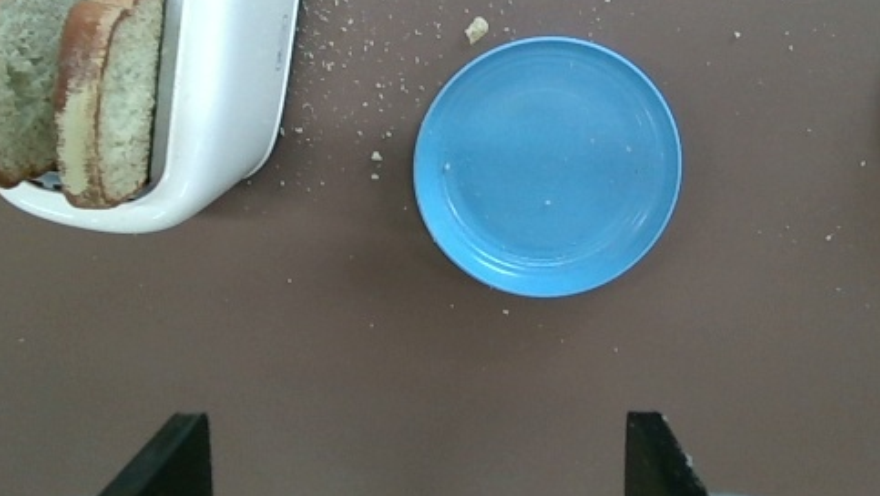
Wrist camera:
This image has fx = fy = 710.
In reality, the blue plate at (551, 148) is 197 mm wide.
